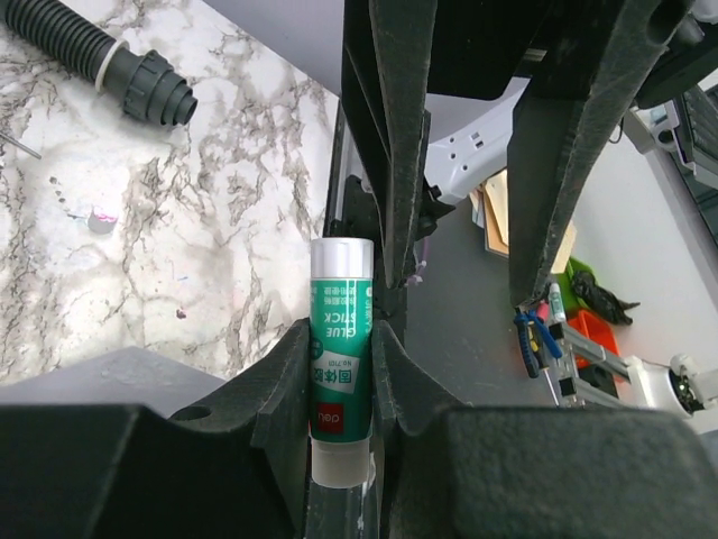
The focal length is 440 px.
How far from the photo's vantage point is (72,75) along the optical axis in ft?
1.401

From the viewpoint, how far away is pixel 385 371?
0.320ft

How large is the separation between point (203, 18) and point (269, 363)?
2.096 ft

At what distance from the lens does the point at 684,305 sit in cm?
206.8

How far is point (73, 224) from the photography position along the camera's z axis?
1.218ft

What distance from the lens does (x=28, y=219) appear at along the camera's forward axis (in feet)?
1.149

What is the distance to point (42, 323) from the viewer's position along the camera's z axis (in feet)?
1.074

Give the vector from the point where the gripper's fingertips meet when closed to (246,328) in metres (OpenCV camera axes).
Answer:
(-0.109, 0.034, 0.288)

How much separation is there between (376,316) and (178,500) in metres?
0.522

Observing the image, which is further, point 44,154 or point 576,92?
point 44,154

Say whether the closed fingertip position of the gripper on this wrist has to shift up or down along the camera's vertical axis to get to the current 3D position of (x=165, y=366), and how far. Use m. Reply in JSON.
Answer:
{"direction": "down", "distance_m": 0.053}

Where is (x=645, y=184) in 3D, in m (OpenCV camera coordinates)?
(1.544, -0.492, 2.375)

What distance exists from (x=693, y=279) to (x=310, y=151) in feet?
7.223

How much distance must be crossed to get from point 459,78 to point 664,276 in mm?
2504

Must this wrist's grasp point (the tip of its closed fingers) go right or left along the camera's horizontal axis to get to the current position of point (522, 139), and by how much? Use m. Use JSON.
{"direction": "right", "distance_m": 0.061}

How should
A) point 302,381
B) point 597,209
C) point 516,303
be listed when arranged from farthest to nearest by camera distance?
point 597,209 → point 516,303 → point 302,381

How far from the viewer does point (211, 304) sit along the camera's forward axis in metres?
0.424

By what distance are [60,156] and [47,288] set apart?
0.419ft

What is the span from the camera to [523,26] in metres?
0.136

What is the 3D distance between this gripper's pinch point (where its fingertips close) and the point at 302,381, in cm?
5.8

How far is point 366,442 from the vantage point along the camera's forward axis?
0.042 meters

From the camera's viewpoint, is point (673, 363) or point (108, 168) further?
point (673, 363)

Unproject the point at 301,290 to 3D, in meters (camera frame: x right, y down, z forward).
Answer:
(-0.070, 0.017, 0.504)

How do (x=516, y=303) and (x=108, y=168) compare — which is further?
(x=108, y=168)

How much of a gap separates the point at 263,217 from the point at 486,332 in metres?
0.405

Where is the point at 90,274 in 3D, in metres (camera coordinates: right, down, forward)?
(-0.228, 0.000, 0.364)

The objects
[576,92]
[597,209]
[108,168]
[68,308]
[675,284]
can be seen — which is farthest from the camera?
[597,209]
